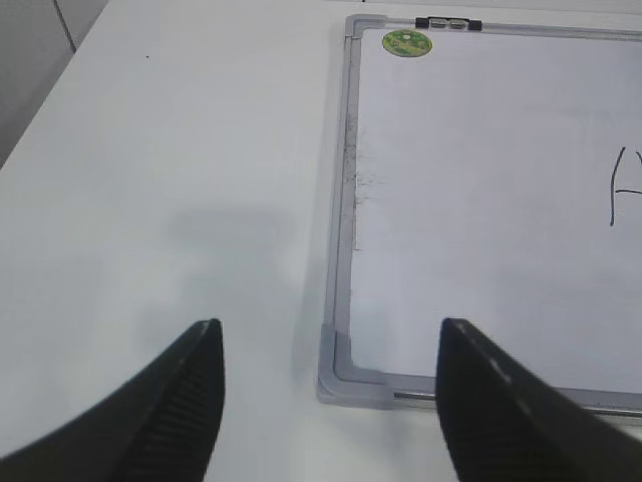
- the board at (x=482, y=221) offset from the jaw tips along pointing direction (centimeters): 25
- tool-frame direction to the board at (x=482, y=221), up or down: down
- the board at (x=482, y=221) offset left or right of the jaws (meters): 0.12 right
